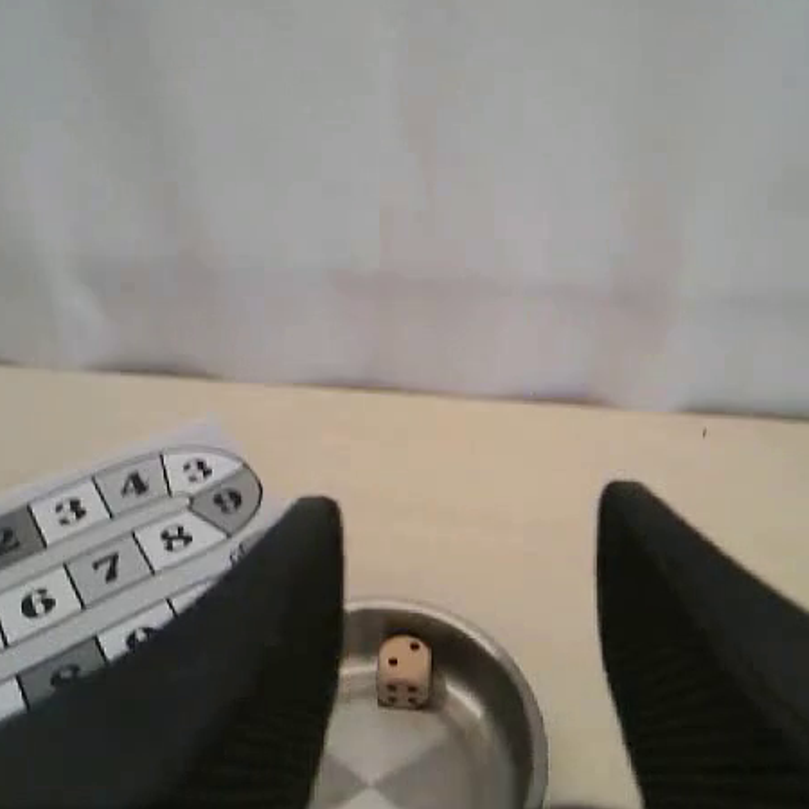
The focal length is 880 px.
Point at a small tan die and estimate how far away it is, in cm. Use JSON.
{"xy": [403, 657], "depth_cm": 49.8}
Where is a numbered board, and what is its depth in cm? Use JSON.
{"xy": [38, 585], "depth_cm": 57.9}
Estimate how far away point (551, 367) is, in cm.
71.6
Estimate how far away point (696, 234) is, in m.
0.626
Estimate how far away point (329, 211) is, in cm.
65.0
